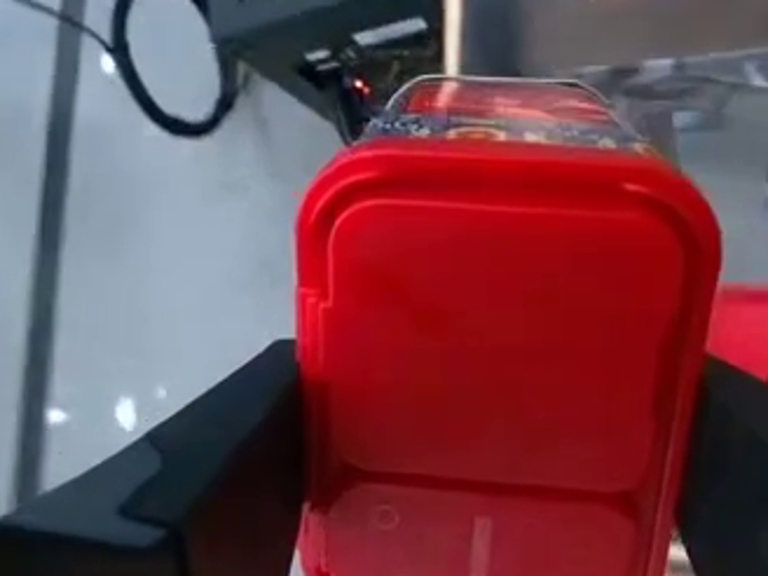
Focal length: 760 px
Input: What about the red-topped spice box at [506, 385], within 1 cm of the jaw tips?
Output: No.
